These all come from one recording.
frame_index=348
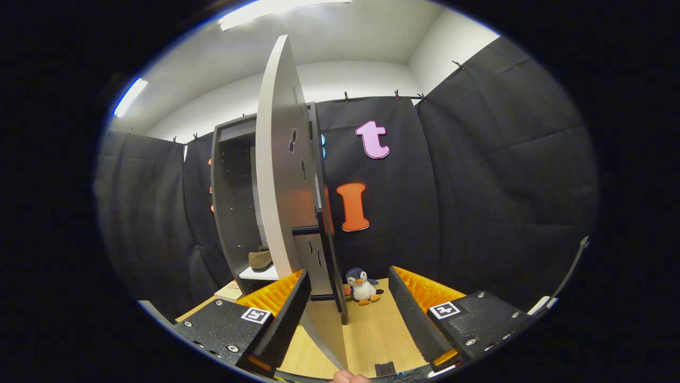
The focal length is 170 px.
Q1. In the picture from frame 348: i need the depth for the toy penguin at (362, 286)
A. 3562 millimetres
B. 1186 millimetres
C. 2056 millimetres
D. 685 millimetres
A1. D.

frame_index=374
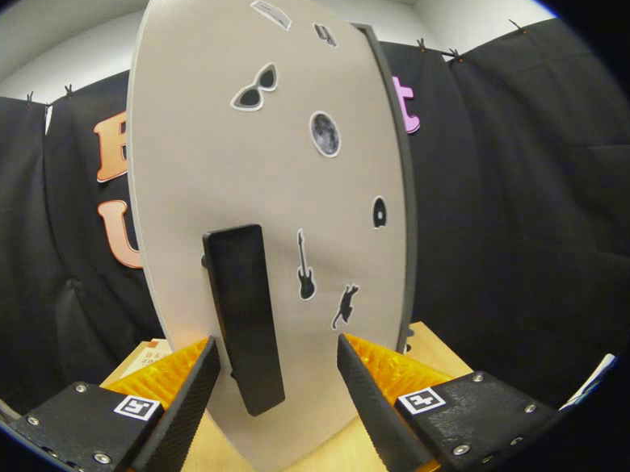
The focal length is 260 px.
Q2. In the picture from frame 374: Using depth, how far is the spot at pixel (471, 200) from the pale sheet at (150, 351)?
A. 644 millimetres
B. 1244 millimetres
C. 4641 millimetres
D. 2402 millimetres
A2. B.

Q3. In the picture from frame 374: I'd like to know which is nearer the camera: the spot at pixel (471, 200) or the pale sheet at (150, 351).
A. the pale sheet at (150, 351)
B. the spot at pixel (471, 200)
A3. A.

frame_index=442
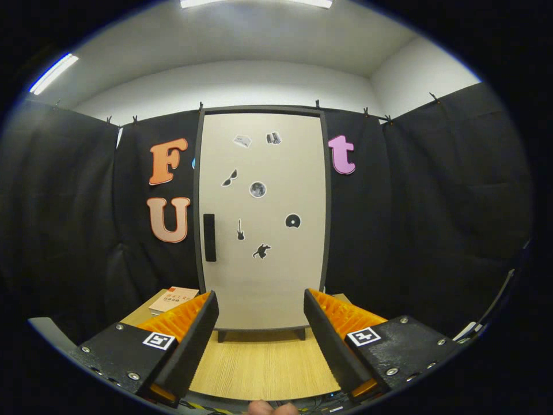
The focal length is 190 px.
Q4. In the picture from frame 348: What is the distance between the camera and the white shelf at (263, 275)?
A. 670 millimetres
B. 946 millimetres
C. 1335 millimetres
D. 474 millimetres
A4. D.

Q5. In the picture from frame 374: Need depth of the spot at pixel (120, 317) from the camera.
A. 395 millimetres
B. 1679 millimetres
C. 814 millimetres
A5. C.

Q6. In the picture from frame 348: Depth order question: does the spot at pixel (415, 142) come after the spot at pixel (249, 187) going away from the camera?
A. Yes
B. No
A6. A.

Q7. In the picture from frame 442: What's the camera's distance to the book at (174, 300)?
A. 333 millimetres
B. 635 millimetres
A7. B.

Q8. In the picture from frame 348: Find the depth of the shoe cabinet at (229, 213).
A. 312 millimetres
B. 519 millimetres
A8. B.

